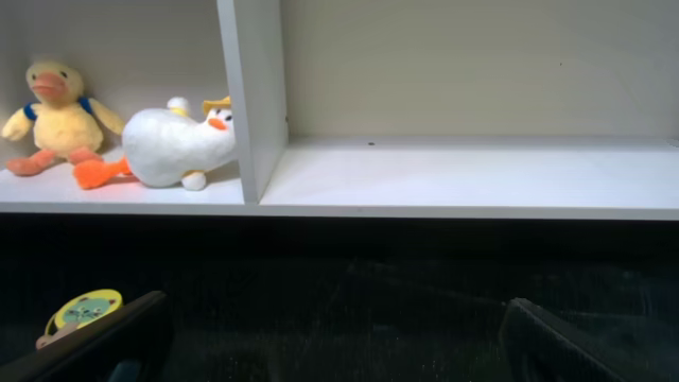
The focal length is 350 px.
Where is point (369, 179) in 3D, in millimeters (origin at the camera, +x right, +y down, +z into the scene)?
(33, -15, 358)

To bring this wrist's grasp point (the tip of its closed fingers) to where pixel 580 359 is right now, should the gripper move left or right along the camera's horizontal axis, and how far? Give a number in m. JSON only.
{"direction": "right", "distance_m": 0.049}

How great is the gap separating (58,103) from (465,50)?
476 millimetres

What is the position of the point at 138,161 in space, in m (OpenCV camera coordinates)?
(-0.193, -0.032, 0.334)

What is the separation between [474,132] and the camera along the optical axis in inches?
18.29

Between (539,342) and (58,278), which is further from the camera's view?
(58,278)

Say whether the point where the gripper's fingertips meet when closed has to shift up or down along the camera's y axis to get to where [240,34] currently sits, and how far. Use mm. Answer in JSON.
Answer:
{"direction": "up", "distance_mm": 154}

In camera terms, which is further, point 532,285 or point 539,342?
point 532,285

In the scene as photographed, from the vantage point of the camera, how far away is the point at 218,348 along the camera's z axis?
280 mm

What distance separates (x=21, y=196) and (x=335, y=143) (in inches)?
13.07

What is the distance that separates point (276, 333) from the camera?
29.1cm

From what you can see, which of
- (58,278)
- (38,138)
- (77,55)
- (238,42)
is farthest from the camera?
(77,55)

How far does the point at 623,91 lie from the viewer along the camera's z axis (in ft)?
1.42

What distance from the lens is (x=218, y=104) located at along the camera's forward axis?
0.34 metres

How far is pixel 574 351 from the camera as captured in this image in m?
0.07

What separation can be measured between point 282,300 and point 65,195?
23.3 cm

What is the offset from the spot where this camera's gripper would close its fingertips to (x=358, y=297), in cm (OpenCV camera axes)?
(1.9, 6.6, 22.6)

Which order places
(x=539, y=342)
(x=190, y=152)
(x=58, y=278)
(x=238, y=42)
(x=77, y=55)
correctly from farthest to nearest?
(x=77, y=55)
(x=58, y=278)
(x=190, y=152)
(x=238, y=42)
(x=539, y=342)

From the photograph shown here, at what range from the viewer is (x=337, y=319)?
303 millimetres

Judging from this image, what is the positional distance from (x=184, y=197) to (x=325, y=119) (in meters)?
0.21

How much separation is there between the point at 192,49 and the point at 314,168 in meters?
0.21

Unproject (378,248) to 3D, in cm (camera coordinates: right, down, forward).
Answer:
(4.5, 6.1, 38.8)

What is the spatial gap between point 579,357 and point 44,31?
56.6 cm

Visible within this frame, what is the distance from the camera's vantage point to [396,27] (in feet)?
1.35

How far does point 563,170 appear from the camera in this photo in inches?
14.72

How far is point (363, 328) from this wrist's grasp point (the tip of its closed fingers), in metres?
0.21

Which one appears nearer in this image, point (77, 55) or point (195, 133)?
point (195, 133)
